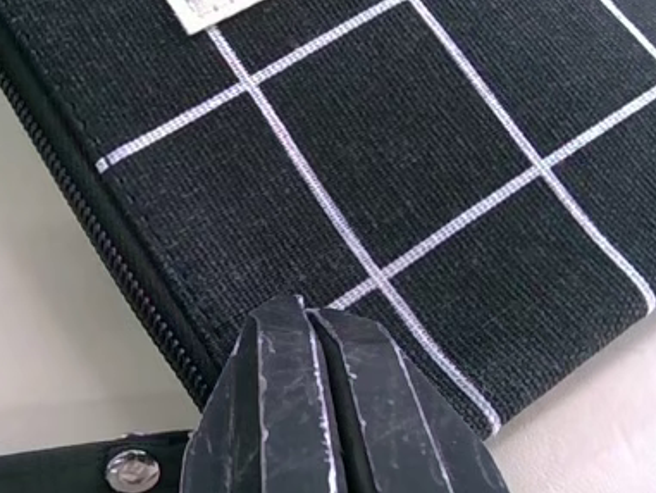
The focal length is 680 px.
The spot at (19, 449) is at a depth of 10 cm.
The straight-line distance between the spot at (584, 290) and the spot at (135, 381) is 8 cm.
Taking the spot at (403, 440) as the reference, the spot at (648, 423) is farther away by 6 cm.
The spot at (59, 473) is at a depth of 10 cm.
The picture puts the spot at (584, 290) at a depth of 12 cm.
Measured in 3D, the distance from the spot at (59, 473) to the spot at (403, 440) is 6 cm.
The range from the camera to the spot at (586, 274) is 12 cm.
